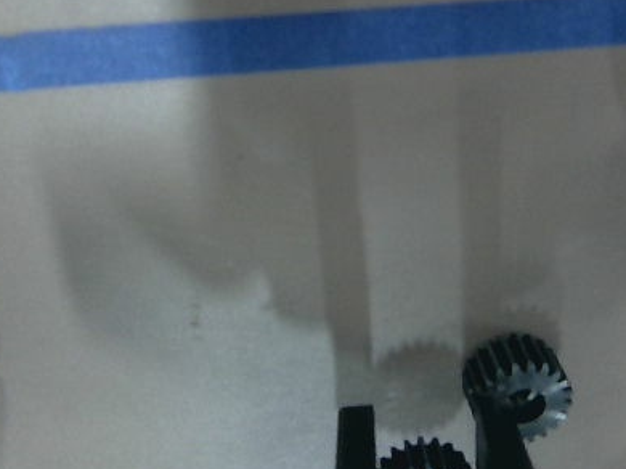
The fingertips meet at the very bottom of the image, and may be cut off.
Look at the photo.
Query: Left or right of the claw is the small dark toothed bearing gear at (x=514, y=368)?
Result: right
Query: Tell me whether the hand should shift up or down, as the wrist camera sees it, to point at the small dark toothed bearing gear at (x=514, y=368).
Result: up
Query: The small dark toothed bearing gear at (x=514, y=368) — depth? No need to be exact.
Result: 6in
